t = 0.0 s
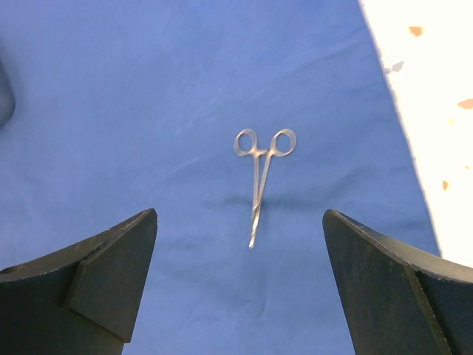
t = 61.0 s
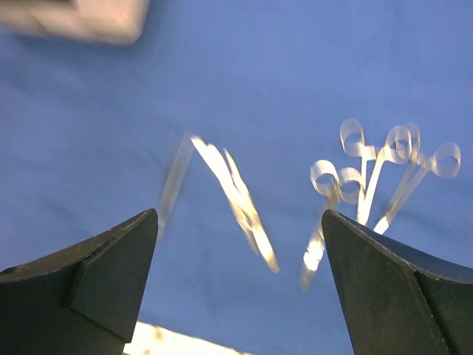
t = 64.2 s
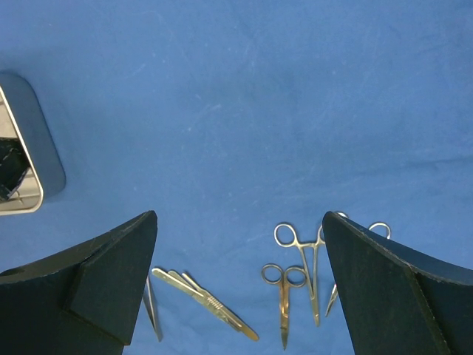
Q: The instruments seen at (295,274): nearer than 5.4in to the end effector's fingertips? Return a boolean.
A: False
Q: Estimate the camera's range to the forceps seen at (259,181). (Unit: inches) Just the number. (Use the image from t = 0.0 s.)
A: 12.4
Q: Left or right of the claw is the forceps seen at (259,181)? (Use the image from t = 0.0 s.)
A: right
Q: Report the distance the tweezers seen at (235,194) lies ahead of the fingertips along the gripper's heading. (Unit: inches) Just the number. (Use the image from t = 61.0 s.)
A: 4.7
